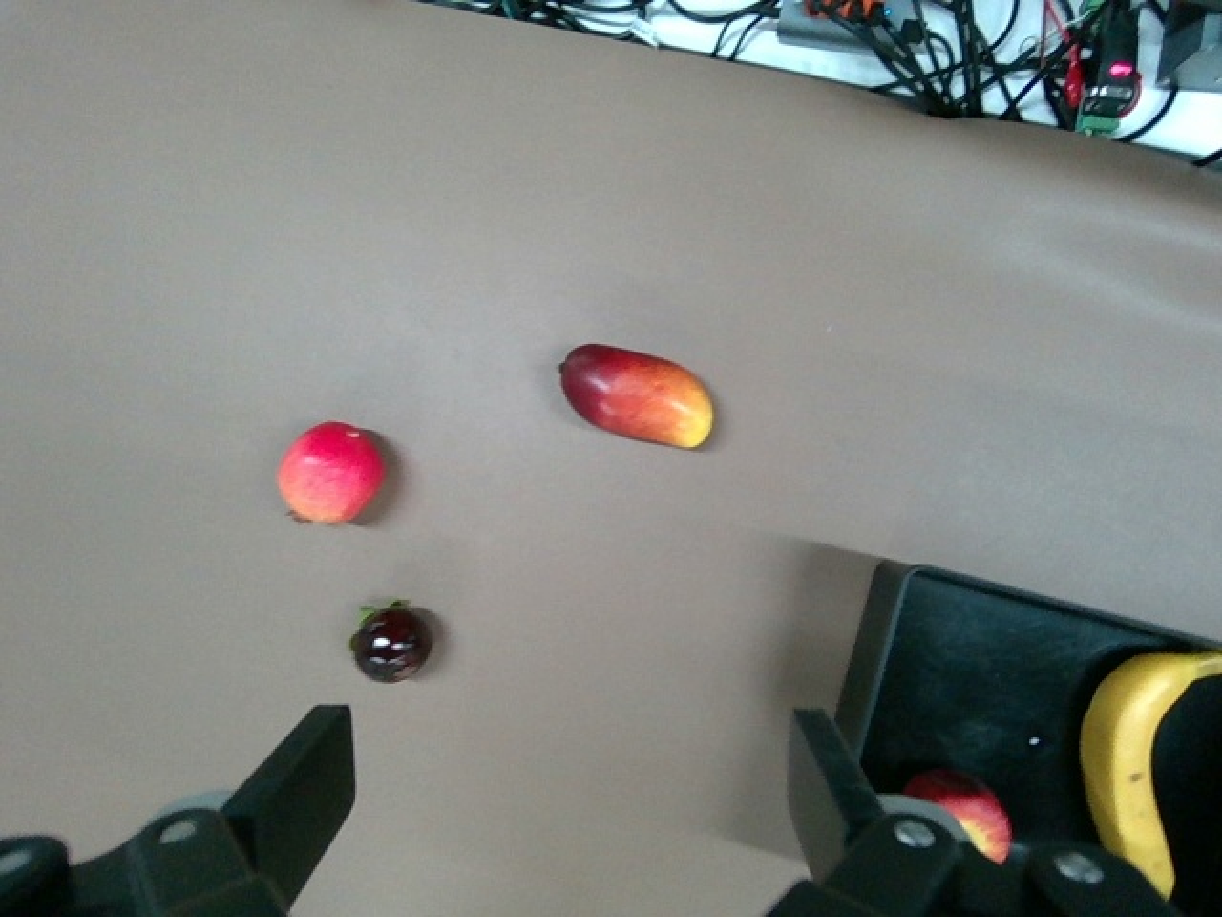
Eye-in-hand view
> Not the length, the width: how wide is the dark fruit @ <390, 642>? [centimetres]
About 6.0 cm.
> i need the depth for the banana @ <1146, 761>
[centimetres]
The banana @ <1146, 761> sits about 52.7 cm away.
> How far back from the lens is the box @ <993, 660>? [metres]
Around 0.574 m.
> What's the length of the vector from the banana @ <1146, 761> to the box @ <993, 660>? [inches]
About 4.5 in apart.
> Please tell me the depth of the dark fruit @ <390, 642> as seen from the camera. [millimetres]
That's 575 mm.
